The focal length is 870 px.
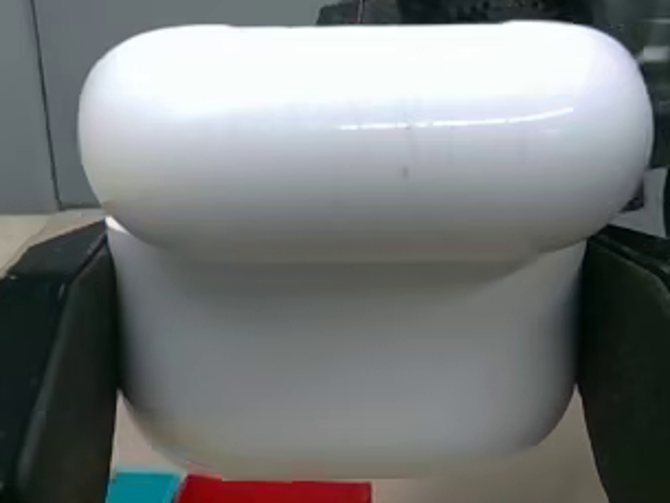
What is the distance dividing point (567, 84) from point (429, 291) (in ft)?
0.08

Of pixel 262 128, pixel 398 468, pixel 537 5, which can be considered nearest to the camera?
pixel 262 128

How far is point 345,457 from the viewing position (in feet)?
0.31

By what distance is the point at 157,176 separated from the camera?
0.07 m

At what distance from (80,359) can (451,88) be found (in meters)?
0.04

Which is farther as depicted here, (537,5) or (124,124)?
(537,5)

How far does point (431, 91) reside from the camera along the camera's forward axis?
73 millimetres

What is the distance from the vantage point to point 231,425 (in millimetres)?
91

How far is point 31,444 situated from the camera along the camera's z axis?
0.06m

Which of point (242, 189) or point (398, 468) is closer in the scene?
point (242, 189)

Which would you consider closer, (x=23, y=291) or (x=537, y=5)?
(x=23, y=291)

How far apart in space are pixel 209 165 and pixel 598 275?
45 millimetres

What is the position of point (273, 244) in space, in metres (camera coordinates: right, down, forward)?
(-0.005, -0.001, 0.076)

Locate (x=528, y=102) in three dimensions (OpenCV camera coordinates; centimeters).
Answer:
(1.6, -1.3, 7.4)

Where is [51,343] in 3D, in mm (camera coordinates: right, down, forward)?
(-24, 8, 72)

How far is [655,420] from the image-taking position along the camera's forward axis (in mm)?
79

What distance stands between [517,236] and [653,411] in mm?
20

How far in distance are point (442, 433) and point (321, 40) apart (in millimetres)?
43

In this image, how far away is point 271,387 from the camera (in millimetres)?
90

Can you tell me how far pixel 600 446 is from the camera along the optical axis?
0.09 m

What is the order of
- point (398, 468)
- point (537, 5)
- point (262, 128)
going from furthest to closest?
point (537, 5) → point (398, 468) → point (262, 128)

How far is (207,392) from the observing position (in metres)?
0.09

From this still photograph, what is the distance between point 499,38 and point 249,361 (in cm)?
4.0
